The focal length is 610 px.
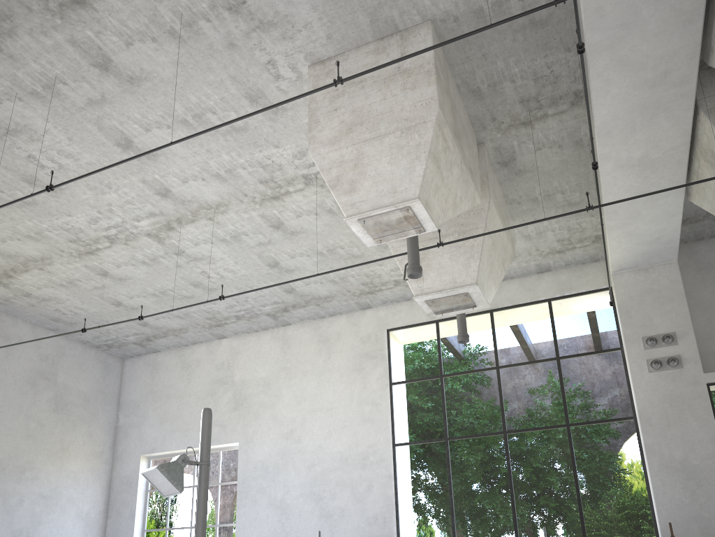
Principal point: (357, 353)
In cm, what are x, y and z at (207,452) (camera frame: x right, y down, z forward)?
(-74, 48, 300)

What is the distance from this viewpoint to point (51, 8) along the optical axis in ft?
26.9

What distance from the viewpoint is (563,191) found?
12514 millimetres

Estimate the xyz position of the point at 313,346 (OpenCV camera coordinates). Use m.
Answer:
(-1.29, -0.22, 18.14)

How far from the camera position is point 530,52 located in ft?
30.0

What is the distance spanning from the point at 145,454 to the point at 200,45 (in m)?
13.9

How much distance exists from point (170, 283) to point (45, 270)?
9.70 feet

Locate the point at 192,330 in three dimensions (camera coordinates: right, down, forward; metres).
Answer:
(-5.09, -0.72, 18.89)

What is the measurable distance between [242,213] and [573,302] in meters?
21.2

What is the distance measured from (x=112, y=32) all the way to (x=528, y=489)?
23.1m

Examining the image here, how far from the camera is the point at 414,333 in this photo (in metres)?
30.6

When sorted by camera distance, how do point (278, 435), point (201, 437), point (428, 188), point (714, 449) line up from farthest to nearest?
point (278, 435)
point (714, 449)
point (428, 188)
point (201, 437)

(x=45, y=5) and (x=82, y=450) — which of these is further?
(x=82, y=450)

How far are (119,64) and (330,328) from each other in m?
10.0

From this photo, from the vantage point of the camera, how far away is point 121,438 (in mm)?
20116

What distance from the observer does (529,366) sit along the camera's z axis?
3348 cm

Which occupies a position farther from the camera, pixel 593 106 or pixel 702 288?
pixel 702 288

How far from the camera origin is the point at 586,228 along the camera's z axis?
45.6 ft

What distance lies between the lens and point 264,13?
27.4 feet

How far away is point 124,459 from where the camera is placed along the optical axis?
19790mm

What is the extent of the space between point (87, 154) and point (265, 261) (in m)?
4.91

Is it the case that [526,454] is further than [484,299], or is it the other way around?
[526,454]

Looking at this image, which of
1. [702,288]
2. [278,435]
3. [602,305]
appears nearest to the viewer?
[702,288]
